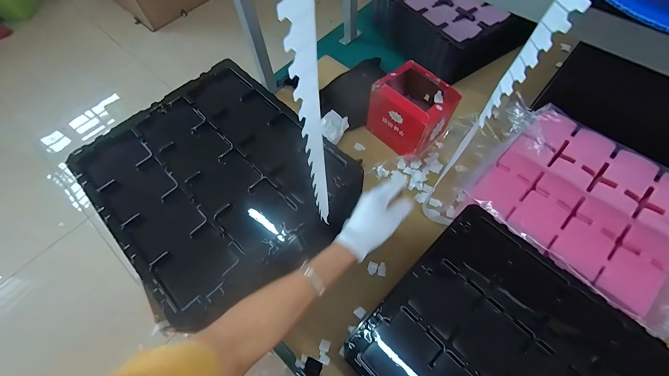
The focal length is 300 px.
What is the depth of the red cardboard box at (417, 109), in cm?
69.2
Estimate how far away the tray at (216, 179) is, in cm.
48.1
